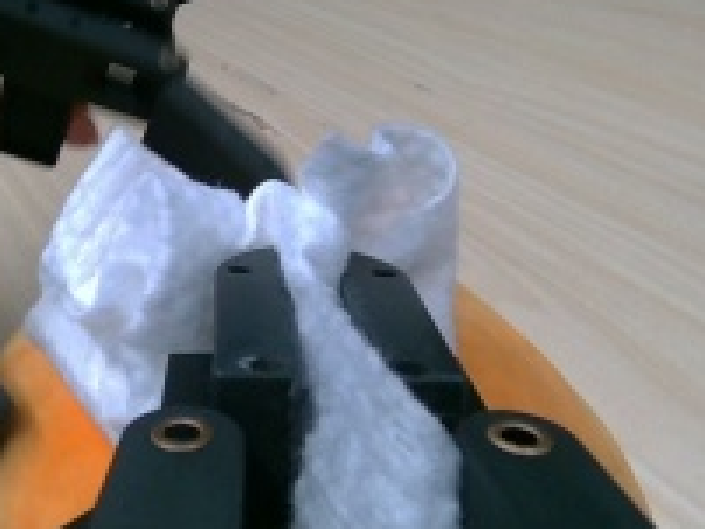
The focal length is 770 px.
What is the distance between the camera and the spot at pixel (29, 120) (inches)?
7.1 inches

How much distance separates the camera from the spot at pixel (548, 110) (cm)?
38.1 centimetres

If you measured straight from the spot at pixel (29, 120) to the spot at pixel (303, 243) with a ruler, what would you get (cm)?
11.8 centimetres

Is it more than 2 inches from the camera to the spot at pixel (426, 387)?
yep

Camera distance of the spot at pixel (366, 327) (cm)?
8.6 centimetres

